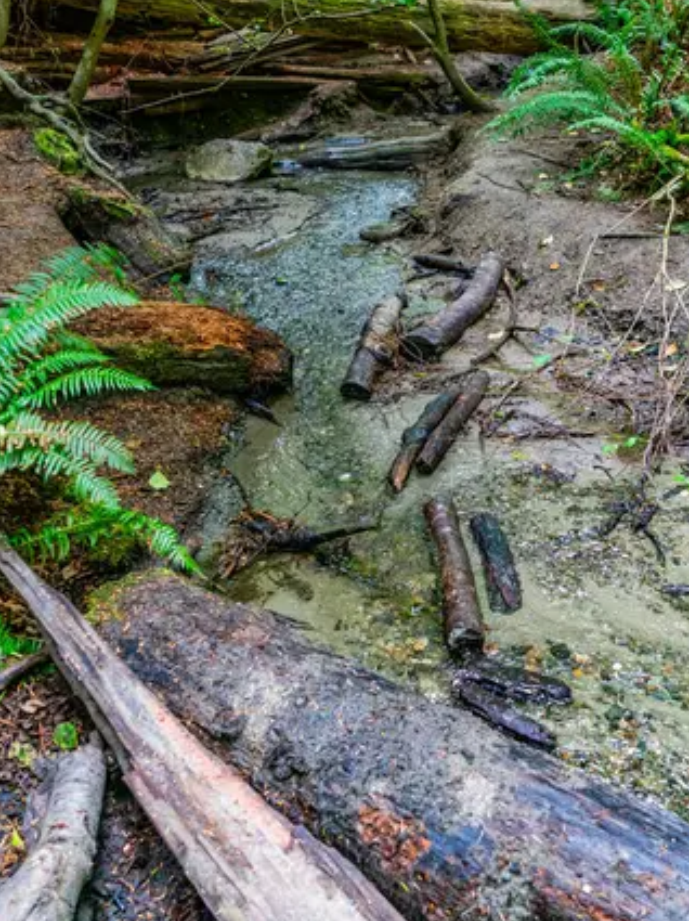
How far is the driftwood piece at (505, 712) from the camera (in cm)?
257.2
